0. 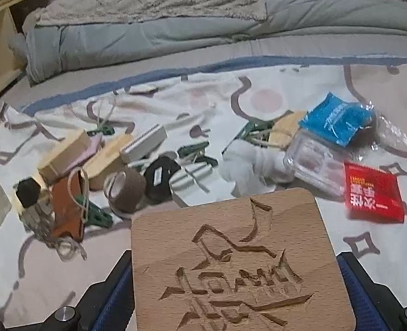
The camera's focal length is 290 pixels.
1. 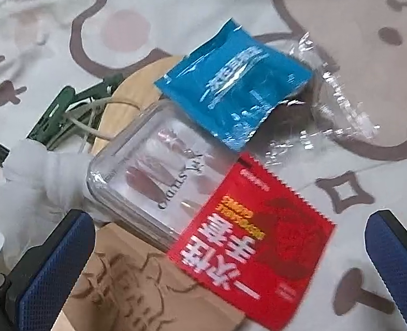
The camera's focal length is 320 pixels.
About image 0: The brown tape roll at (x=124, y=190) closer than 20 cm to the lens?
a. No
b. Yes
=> a
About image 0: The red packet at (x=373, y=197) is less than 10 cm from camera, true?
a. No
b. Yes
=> a
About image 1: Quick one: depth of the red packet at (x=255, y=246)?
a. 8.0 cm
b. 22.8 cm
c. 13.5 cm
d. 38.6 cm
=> c
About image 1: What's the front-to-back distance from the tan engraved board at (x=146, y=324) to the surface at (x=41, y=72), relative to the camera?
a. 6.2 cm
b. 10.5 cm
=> b
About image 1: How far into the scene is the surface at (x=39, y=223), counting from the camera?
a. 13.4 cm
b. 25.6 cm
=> a
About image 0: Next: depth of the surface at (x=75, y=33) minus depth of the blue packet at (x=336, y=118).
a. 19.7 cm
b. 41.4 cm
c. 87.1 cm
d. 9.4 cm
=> b
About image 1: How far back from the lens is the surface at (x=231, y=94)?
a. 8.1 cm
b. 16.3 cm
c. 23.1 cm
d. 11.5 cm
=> b
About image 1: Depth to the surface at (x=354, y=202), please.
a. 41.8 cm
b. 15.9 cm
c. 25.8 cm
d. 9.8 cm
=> b
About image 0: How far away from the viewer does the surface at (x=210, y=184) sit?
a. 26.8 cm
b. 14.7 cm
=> a
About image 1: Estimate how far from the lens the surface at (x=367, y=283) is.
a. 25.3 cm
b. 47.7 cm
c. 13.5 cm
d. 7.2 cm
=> c
